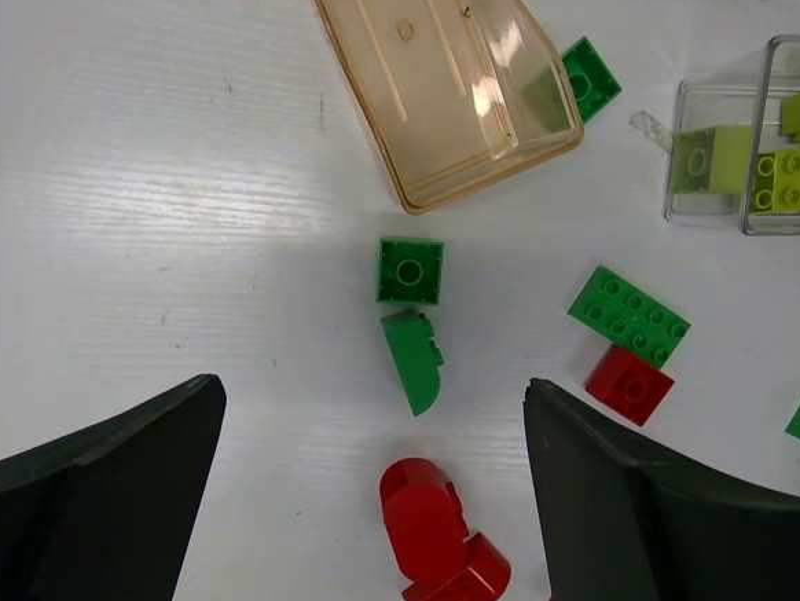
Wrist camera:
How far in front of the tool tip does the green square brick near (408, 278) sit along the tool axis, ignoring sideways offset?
10.9 centimeters in the pointing direction.
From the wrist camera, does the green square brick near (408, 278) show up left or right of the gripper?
That's right.
